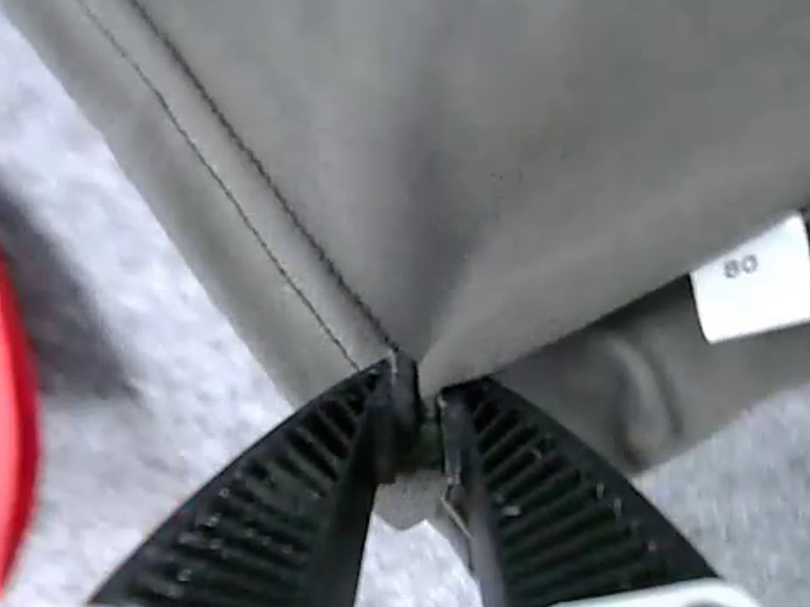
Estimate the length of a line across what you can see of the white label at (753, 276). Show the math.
Actual size ~ 1.7 cm
Opposite edges: (746, 242), (766, 332)
Size in pixels = sqrt((766 - 746)**2 + (332 - 242)**2) = 92 px
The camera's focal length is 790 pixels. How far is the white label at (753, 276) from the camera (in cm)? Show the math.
Distance = focal length * actual size / size in pixels = 790 * 1.7 / 92 = 14.6 cm
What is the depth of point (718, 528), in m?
0.152
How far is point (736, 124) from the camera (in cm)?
14.3
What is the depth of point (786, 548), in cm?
15.2
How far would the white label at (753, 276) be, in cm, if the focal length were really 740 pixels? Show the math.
Distance = focal length * actual size / size in pixels = 740 * 1.7 / 92 = 13.7 cm
